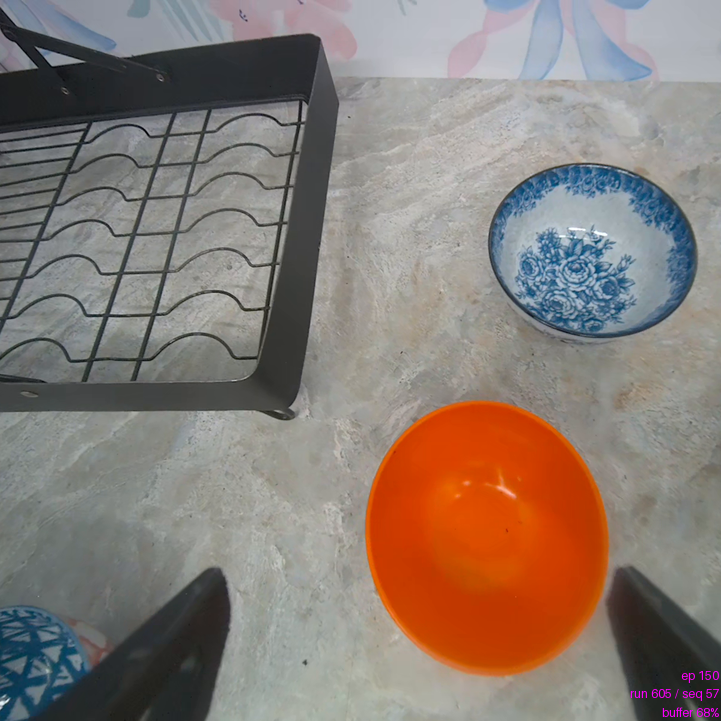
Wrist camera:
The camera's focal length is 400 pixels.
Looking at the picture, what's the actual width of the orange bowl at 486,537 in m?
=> 0.114 m
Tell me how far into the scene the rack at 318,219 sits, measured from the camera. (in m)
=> 0.303 m
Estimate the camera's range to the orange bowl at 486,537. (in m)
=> 0.229 m
